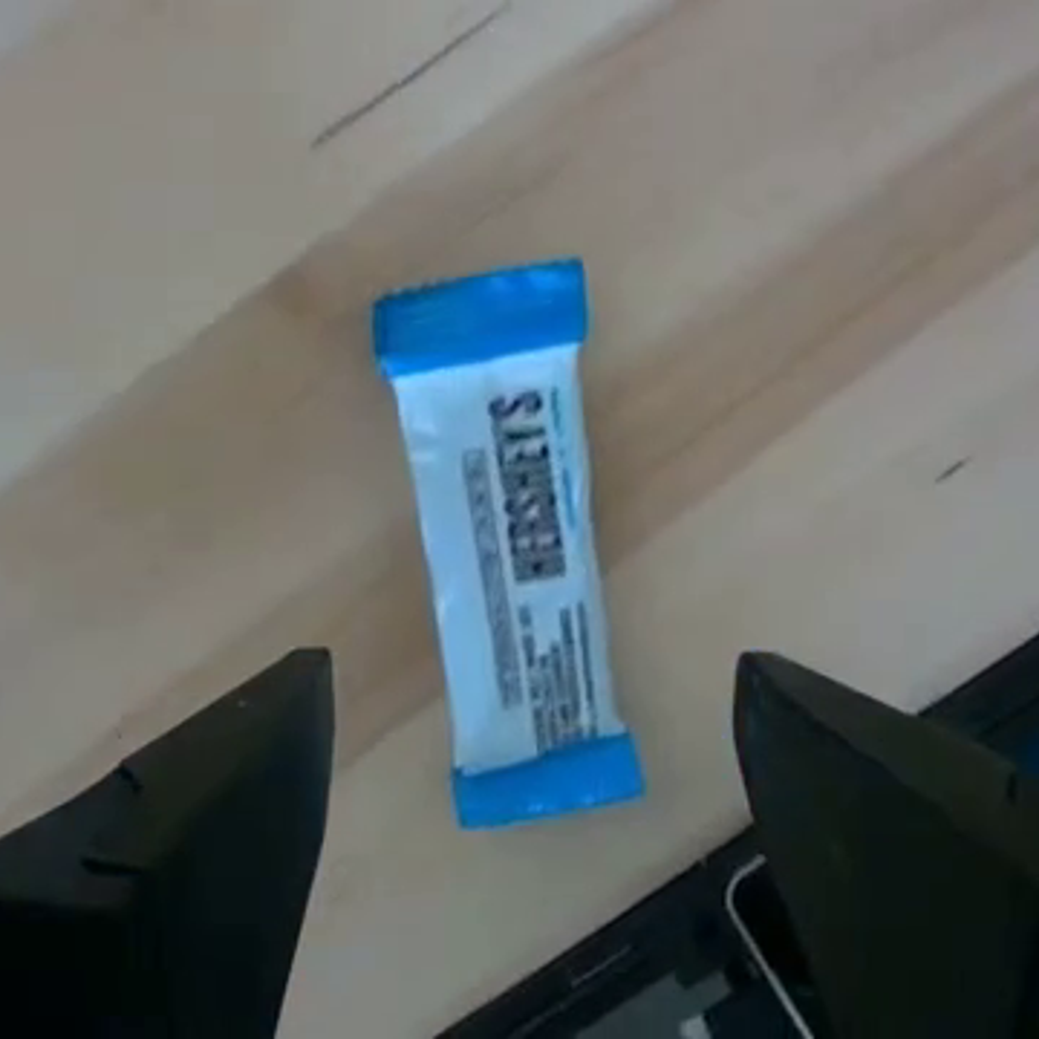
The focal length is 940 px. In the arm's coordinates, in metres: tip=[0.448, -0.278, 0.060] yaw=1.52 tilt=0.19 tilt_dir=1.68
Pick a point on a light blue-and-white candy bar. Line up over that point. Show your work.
Light blue-and-white candy bar: at (518, 549)
Going straight down, the gripper lands at: (463, 561)
Offset right in the picture: about 0.009 m
Offset up in the picture: about 0.001 m
Picture right, in the arm's axes = (cos(yaw), sin(yaw)) = (cos(1.52), sin(1.52)) = (0.051, 0.999)
Picture up, in the arm's axes = (-sin(yaw), cos(yaw)) = (-0.999, 0.051)
Move = offset right * picture right + offset up * picture up = 0.009 * (0.051, 0.999) + 0.001 * (-0.999, 0.051) = (-0.001, 0.009) m
Target = tip + move = (0.448, -0.278) + (-0.001, 0.009) = (0.447, -0.269) m
Distance to move = sqrt((-0.001)^2 + 0.009^2) = 0.009 m
Lined up to begin with (within 0.02 m)? 0.009 < 0.02, so yes
